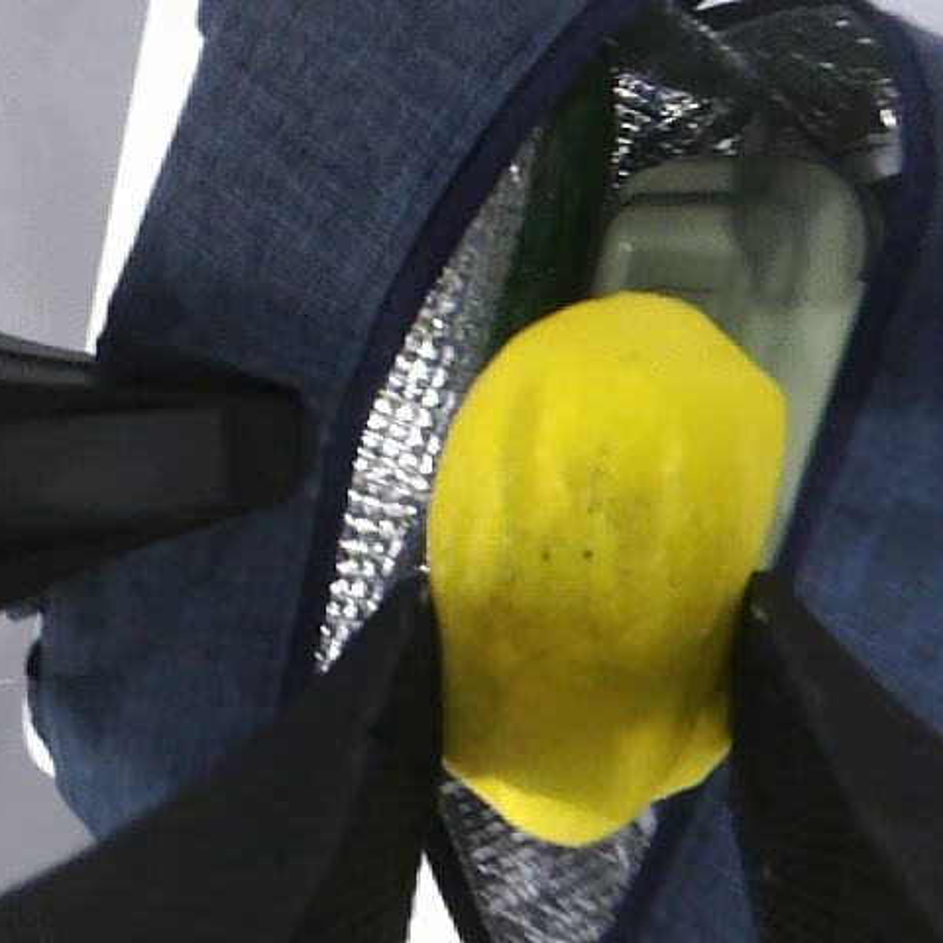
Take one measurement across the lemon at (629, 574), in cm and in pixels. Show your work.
True span ≈ 3.7 cm
Opposite edges: (426, 533), (742, 597)
Span in pixels = sqrt((742 - 426)^2 + (597 - 533)^2) = 322 px
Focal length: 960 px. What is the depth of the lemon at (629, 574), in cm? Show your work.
Distance from the camera = focal length * true span / span in pixels = 960 * 3.7 / 322 = 11.0 cm
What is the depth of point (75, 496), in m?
0.155
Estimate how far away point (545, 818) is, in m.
0.110
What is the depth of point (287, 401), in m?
0.174
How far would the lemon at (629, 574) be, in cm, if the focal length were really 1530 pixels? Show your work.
Distance from the camera = focal length * true span / span in pixels = 1530 * 3.7 / 322 = 17.6 cm
